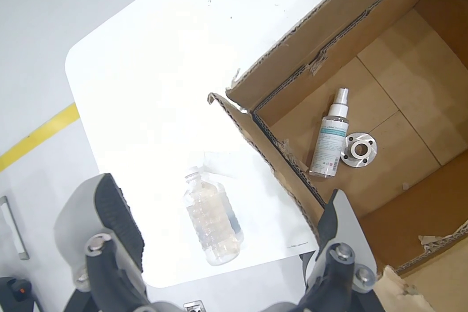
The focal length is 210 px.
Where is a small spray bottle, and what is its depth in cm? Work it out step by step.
Location: (332, 135)
Endpoints: (321, 177), (344, 87)
Apparent size = √((344 - 321)² + (177 - 87)²) = 93 px
Physical size ≈ 14.1 cm
Distance = focal length · physical size / apparent size = 210 · 14.1 / 93 = 31.8 cm
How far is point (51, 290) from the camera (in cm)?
136.2
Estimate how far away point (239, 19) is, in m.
0.352
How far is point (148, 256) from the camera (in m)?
0.458
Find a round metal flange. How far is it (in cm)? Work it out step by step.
Location: (359, 148)
Endpoints: (355, 167), (365, 133)
Apparent size = √((365 - 355)² + (167 - 133)²) = 35 px
Physical size ≈ 5.6 cm
Distance = focal length · physical size / apparent size = 210 · 5.6 / 35 = 33.6 cm
